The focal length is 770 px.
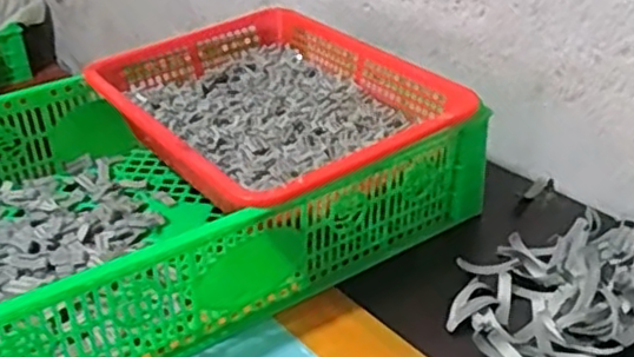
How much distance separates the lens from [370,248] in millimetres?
619

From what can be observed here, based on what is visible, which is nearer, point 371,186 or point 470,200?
point 371,186

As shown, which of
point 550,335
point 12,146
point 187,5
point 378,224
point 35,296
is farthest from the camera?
point 187,5

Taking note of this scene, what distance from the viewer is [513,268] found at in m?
0.605

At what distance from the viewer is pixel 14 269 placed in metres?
0.565

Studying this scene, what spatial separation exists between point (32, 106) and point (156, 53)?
0.129m

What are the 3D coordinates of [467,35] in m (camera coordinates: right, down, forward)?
(0.143, -0.135, 0.740)

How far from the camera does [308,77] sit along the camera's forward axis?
74.2 cm

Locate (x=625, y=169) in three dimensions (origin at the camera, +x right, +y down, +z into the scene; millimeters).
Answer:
(262, -8, 656)

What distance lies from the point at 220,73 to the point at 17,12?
2.747 ft

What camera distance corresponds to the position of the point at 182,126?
70.2cm

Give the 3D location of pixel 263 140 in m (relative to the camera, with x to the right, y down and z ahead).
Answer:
(-0.048, -0.033, 0.693)

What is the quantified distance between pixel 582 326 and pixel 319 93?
1.036 feet

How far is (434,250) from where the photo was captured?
64.6cm

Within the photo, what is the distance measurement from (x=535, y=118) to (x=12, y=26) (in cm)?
105.7

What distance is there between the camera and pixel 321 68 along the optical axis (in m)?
0.749

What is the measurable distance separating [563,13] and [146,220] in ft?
1.272

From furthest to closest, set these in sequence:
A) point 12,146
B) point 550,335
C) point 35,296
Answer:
1. point 12,146
2. point 550,335
3. point 35,296

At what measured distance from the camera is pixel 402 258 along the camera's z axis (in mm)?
638

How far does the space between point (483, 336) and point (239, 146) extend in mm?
282

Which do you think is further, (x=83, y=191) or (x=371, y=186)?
(x=83, y=191)

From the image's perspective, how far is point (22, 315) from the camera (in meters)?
0.434

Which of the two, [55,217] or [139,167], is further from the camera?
[139,167]
